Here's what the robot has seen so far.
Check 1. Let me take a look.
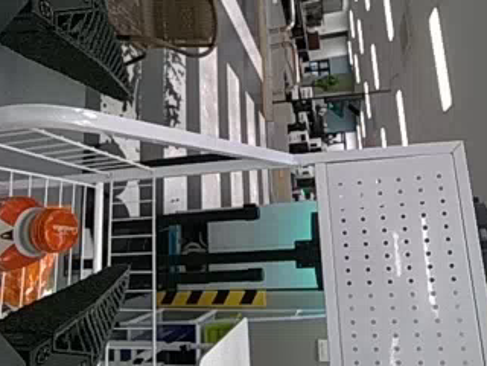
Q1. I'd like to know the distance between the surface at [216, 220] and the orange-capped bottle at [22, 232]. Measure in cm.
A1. roughly 148.0 centimeters

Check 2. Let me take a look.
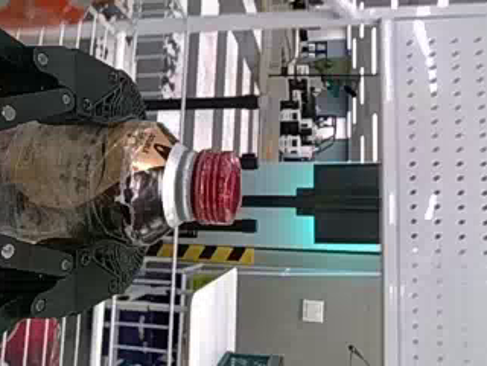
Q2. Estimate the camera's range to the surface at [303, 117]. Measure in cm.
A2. Close to 936.8 centimeters.

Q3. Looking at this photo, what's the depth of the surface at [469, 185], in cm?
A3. That's 34.7 centimeters.

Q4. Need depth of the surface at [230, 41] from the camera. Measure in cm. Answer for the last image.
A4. 454.7 centimeters, roughly.

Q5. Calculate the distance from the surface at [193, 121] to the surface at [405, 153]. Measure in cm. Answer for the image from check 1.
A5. About 302.6 centimeters.

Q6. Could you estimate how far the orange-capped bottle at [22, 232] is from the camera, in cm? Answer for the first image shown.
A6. I'd say 28.0 centimeters.

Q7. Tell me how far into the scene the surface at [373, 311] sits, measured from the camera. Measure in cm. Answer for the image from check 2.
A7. Its depth is about 184.4 centimeters.

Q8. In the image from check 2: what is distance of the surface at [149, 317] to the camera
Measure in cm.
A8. That's 160.2 centimeters.

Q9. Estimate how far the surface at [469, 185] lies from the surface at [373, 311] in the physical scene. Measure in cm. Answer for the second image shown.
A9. Roughly 174.0 centimeters.

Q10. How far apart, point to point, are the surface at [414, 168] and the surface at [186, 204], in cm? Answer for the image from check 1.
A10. Best guess: 262.7 centimeters.

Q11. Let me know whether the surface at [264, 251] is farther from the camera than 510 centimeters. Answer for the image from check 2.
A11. no

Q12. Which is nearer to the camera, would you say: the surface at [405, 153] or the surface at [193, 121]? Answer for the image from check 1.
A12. The surface at [405, 153], by the look of it.

